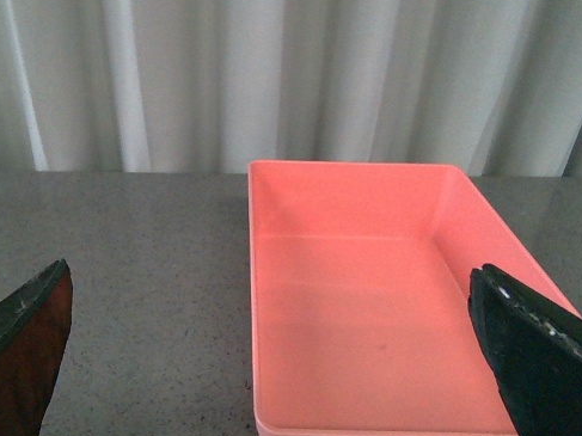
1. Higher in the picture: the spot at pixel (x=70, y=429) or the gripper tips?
The gripper tips.
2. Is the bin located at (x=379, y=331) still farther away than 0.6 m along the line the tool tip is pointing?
Nope.
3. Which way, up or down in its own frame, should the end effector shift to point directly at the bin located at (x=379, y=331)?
Down.
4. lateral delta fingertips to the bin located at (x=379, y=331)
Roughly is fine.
0.14 m right.
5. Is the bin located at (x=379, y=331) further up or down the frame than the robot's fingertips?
Down.
